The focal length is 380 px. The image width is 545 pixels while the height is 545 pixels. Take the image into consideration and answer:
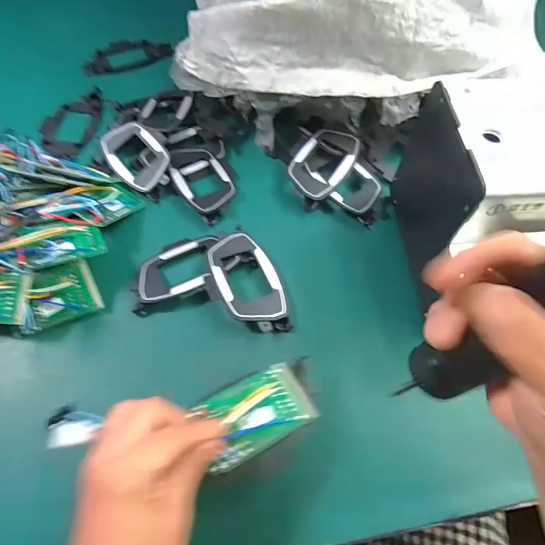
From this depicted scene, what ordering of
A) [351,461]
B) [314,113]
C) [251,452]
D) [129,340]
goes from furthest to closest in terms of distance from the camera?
[314,113], [129,340], [351,461], [251,452]

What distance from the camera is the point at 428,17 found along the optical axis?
14.75 inches

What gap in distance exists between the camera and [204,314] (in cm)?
36.3

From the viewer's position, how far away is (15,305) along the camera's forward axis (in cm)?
32.7

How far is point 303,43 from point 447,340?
13.77 inches

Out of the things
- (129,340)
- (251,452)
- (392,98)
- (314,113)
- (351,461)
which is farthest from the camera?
(314,113)

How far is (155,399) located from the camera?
0.809ft

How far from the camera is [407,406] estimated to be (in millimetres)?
310

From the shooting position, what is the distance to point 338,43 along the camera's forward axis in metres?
0.38

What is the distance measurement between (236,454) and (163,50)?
579 mm

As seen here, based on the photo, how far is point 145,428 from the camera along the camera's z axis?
0.23 metres

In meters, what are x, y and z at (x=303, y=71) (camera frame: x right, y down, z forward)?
(0.033, -0.217, 0.405)

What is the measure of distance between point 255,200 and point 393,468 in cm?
29.7

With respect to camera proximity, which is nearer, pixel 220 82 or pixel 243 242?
pixel 243 242

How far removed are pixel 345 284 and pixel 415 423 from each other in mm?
131

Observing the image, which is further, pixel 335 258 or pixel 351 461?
pixel 335 258

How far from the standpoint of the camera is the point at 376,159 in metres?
0.45

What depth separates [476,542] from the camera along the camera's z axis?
1.315 feet

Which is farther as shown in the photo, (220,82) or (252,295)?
(220,82)

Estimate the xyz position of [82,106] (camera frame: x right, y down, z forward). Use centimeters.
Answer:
(-24.9, -21.7, 49.2)

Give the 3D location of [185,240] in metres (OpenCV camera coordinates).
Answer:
(-0.090, -0.034, 0.393)

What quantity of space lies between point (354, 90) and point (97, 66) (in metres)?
0.38

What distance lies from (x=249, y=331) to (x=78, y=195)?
21.5 centimetres
